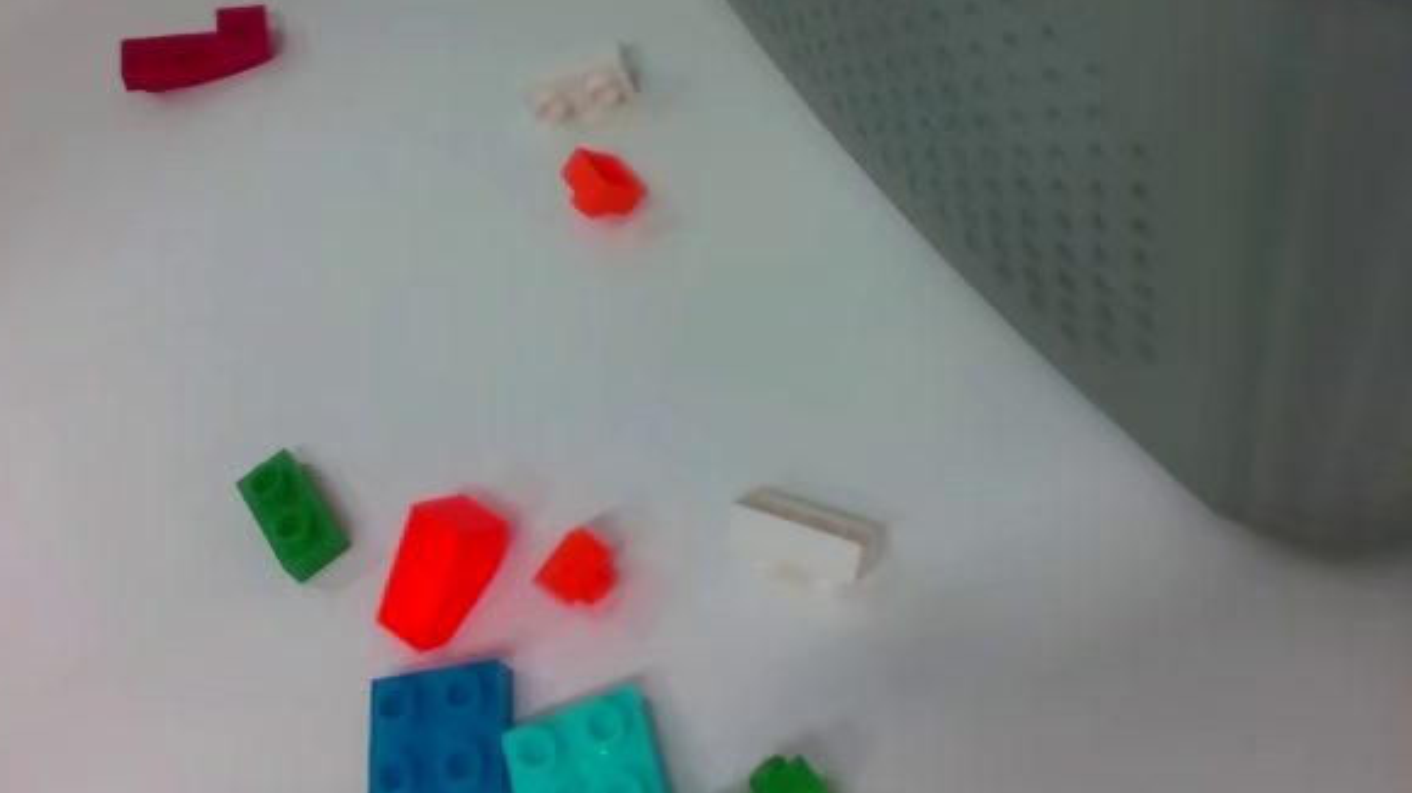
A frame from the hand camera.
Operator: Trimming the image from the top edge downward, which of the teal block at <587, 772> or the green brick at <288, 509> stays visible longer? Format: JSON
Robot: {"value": "the teal block"}
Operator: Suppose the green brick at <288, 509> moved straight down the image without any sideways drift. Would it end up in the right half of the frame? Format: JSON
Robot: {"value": "no"}
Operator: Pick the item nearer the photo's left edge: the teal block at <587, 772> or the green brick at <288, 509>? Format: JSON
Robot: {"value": "the green brick"}
